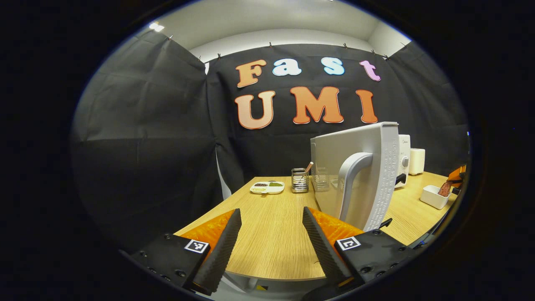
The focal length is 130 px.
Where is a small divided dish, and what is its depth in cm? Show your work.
Pixel: (273, 189)
Edge pixels: (250, 187), (284, 187)
Apparent size = 284 - 250 = 34 px
Actual size ≈ 16.2 cm
Depth = focal length × actual size / apparent size = 130 × 16.2 / 34 = 61.9 cm
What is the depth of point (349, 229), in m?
0.080
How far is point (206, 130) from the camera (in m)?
0.932
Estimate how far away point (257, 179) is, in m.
0.828
